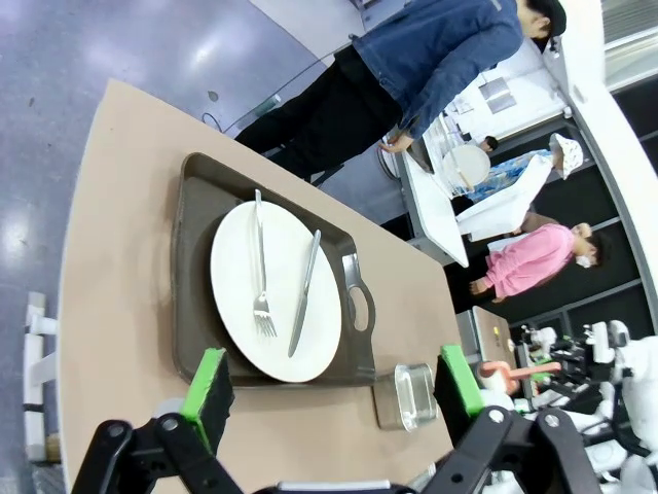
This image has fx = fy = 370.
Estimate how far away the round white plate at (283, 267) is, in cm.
49.2
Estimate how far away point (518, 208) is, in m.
1.81
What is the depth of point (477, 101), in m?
4.21
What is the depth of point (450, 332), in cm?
111.9
